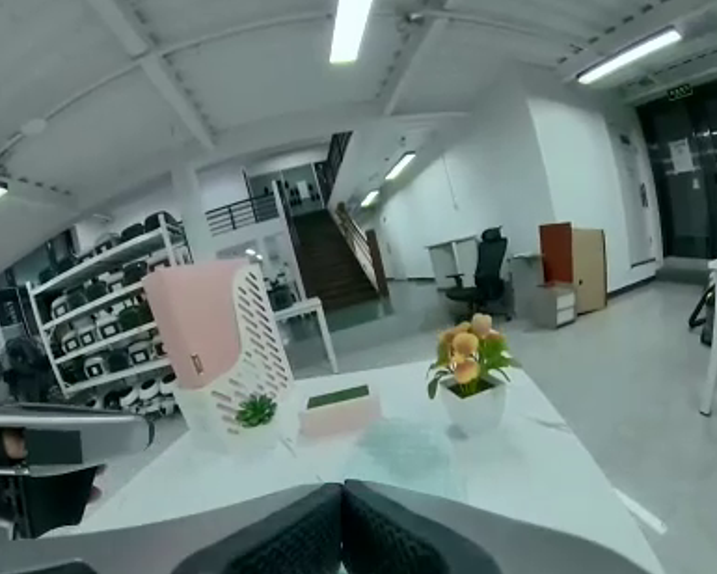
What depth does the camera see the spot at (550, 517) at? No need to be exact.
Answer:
~17cm
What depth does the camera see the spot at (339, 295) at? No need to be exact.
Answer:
~516cm
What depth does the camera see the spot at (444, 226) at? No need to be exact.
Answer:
~436cm
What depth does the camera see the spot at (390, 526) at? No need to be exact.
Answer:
~7cm
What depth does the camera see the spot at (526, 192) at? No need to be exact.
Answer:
~288cm
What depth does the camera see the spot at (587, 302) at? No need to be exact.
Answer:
~248cm
